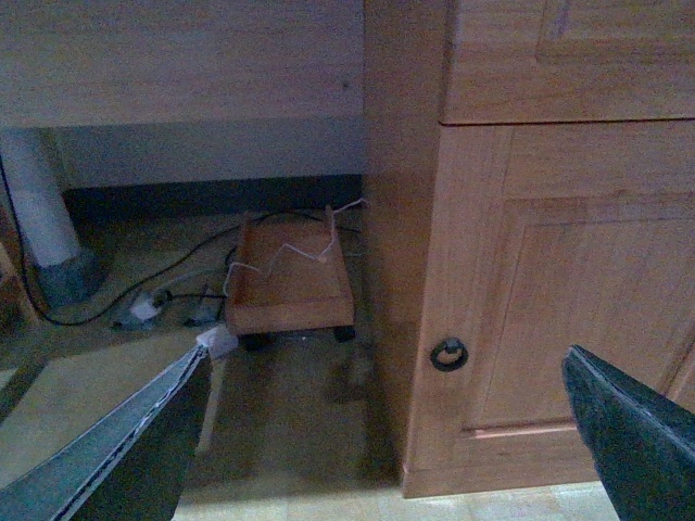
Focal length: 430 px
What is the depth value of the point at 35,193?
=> 94.9 centimeters
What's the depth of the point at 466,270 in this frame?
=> 39.6 centimeters
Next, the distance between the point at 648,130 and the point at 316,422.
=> 62.6 centimeters
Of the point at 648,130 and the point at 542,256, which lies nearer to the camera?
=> The point at 648,130
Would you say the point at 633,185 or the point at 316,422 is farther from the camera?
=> The point at 316,422
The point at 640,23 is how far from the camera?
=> 29.3 centimeters
